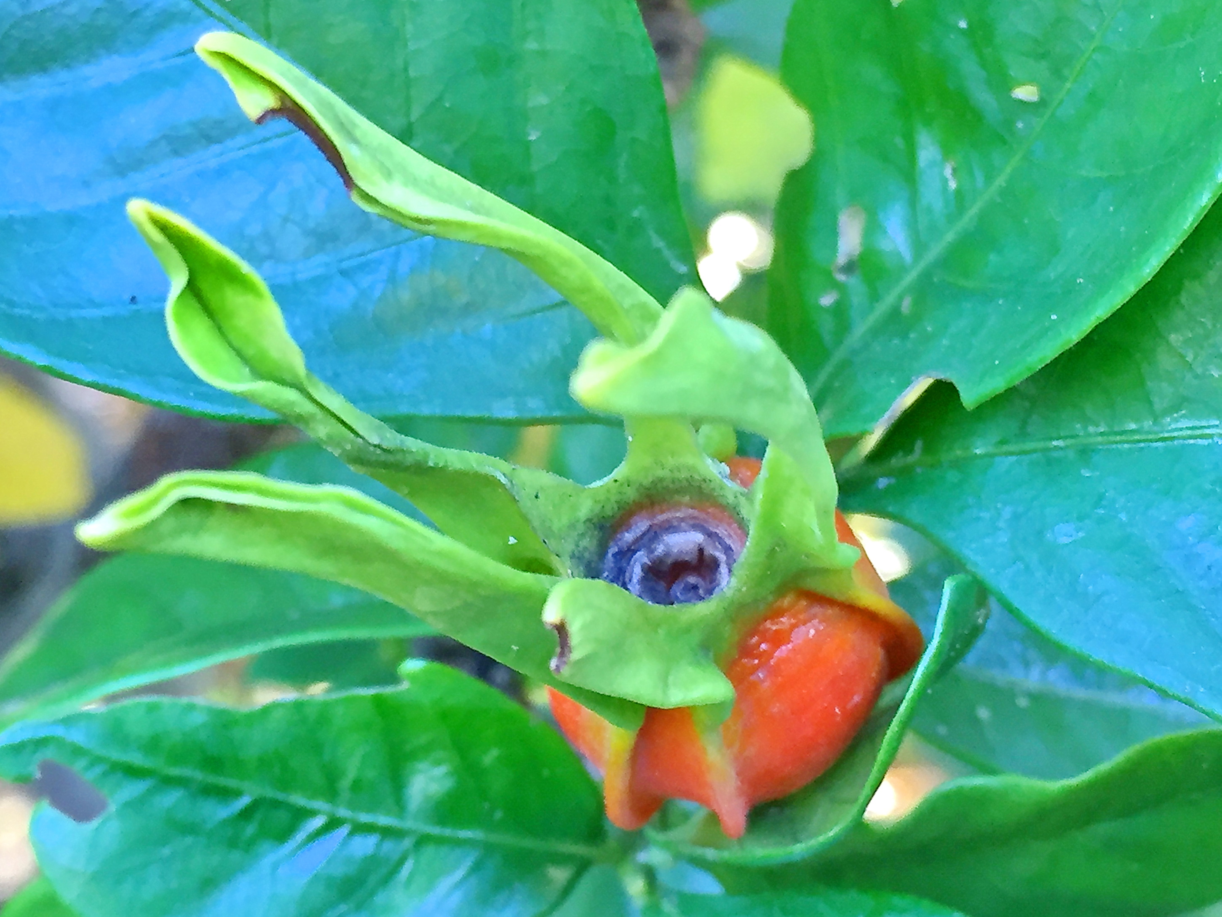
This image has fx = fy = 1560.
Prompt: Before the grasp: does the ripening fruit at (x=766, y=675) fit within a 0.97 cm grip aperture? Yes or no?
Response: No.

